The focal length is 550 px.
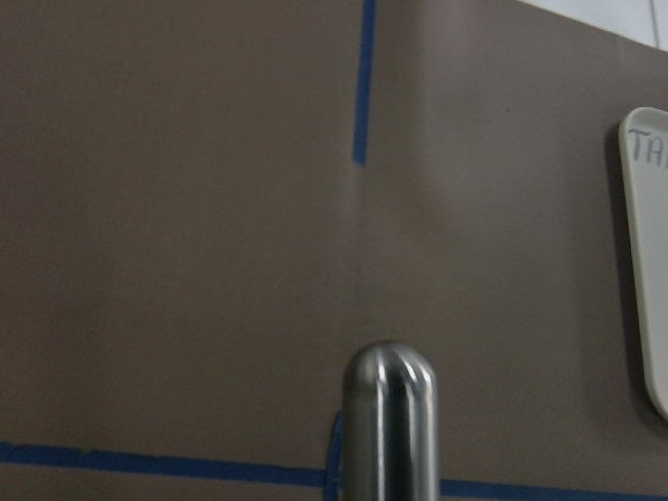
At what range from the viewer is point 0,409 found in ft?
0.917

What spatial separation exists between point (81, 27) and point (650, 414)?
463mm

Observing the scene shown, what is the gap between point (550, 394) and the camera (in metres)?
0.372

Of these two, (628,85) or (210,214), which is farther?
(628,85)

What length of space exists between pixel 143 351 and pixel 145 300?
2.8cm

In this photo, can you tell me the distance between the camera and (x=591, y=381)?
0.385 metres

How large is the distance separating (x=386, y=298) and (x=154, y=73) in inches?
8.01

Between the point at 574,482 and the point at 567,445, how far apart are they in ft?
0.076

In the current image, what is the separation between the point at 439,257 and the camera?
14.72 inches

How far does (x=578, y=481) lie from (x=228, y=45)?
37.0cm

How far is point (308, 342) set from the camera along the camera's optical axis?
33.2cm

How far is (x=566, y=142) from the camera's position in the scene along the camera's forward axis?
1.433ft

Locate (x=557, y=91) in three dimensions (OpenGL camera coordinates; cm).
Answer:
(18.4, 13.1, -44.9)

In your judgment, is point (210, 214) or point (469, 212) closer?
point (210, 214)

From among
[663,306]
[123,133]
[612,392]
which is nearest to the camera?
[123,133]

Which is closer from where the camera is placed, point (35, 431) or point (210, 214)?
point (35, 431)

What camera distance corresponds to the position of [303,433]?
0.318 meters

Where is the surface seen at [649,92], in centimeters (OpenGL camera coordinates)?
(28.2, 14.2, -48.4)

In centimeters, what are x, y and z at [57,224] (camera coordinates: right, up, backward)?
(-15.2, 1.4, -30.9)

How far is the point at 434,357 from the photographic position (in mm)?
353

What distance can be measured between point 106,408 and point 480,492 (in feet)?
0.733

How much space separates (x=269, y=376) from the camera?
0.320 meters

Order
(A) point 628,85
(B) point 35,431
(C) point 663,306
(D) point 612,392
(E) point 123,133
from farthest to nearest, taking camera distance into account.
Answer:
1. (A) point 628,85
2. (C) point 663,306
3. (D) point 612,392
4. (E) point 123,133
5. (B) point 35,431
